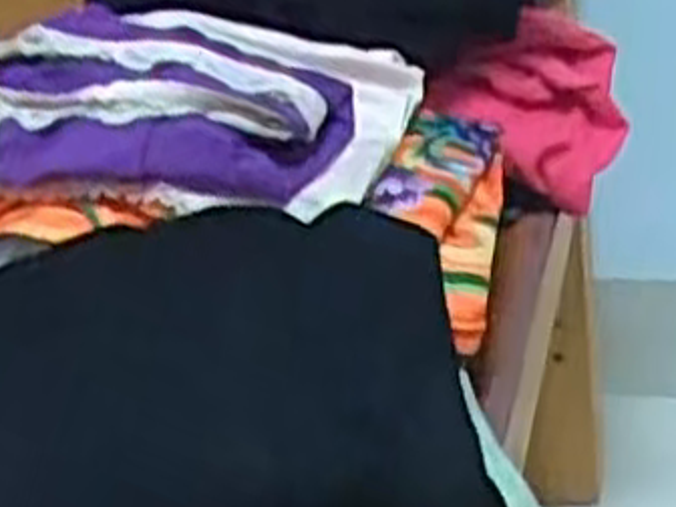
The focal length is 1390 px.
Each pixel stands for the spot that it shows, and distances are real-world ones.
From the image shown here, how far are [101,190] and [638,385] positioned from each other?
2.432ft

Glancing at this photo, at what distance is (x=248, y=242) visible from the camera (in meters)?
0.57

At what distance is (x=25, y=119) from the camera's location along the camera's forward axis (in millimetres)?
636

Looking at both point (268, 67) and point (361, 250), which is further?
point (268, 67)

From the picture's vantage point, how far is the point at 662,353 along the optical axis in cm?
122.3

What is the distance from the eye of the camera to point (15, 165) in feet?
2.08

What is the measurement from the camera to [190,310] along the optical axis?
568 mm

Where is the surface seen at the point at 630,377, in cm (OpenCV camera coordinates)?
(26.3, 11.2, 124.0)

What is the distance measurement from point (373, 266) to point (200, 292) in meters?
0.07

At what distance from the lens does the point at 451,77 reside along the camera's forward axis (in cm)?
77.5

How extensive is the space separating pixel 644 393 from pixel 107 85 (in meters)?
0.75

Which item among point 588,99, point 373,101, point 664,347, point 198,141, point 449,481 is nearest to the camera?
point 449,481

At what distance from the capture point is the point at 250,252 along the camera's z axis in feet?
1.88

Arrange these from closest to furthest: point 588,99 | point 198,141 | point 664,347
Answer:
point 198,141
point 588,99
point 664,347

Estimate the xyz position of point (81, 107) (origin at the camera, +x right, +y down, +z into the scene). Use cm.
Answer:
(-11.1, -6.4, 62.6)

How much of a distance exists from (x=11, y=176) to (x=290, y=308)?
0.15m

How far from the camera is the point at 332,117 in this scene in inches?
25.54

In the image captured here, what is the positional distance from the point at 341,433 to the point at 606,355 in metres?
0.72

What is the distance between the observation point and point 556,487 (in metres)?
1.17

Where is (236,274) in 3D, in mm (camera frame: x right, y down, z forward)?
(-40, 8, 570)

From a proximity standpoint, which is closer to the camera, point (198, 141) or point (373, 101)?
point (198, 141)
